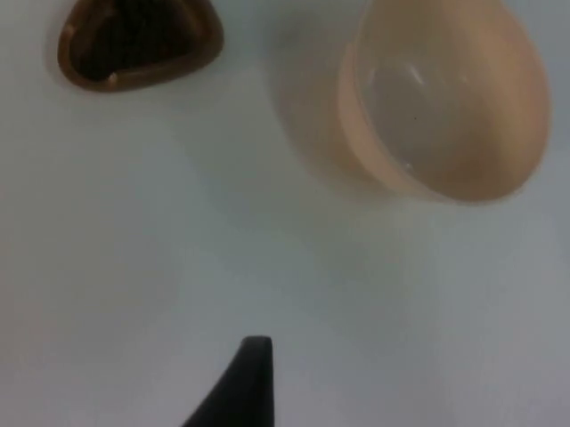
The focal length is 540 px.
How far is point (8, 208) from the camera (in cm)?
28.8
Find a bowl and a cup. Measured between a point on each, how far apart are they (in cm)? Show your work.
Bowl: at (445, 99), depth ≈ 39.3 cm
Cup: at (134, 40), depth ≈ 31.3 cm
Gap across the image ≈ 20.0 cm
Depth gap = 39.3 - 31.3 = 8.0 cm
Total distance = sqrt(gap across the image^2 + depth gap^2) = sqrt(20.0^2 + 8.0^2) = 21.5 cm
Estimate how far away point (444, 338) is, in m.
0.378
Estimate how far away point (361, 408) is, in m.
0.345
